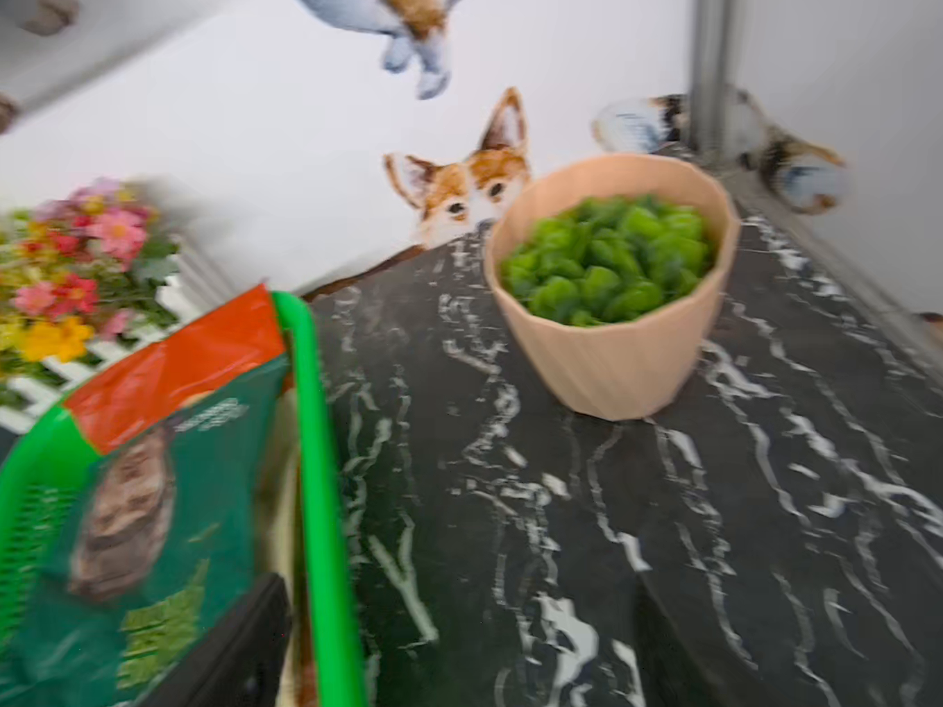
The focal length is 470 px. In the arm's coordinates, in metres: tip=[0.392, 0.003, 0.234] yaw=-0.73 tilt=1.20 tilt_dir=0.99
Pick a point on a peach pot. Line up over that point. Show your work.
Peach pot: at (616, 369)
Spot straight below the gripper: (604, 693)
Gap right in the image ≈ 0.042 m
Gap up in the image ≈ 0.132 m
Image right, in the arm's axes = (cos(yaw), sin(yaw)) = (cos(-0.73), sin(-0.73)) = (0.745, -0.667)
Image up, in the arm's axes = (-sin(yaw), cos(yaw)) = (0.667, 0.745)
Move = gap right × image right + gap up × image up = 0.042 × (0.745, -0.667) + 0.132 × (0.667, 0.745) = (0.119, 0.070) m
Target = tip + move = (0.392, 0.003) + (0.119, 0.070) = (0.511, 0.073) m
Distance to move = √(0.119² + 0.070²) = 0.138 m
Lined up already (within 0.02 m)? 0.138 ≥ 0.02, so no
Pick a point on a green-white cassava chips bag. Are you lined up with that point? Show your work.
Green-white cassava chips bag: at (149, 560)
Spot straight below the gripper: (604, 693)
Gap right in the image ≈ -0.248 m
Gap up in the image ≈ 0.060 m
Image right, in the arm's axes = (cos(yaw), sin(yaw)) = (cos(-0.73), sin(-0.73)) = (0.745, -0.667)
Image up, in the arm's axes = (-sin(yaw), cos(yaw)) = (0.667, 0.745)
Move = gap right × image right + gap up × image up = -0.248 × (0.745, -0.667) + 0.060 × (0.667, 0.745) = (-0.145, 0.210) m
Target = tip + move = (0.392, 0.003) + (-0.145, 0.210) = (0.247, 0.213) m
Distance to move = √((-0.145)² + 0.210²) = 0.255 m
Lined up (within 0.02 m)? 0.255 ≥ 0.02, so no
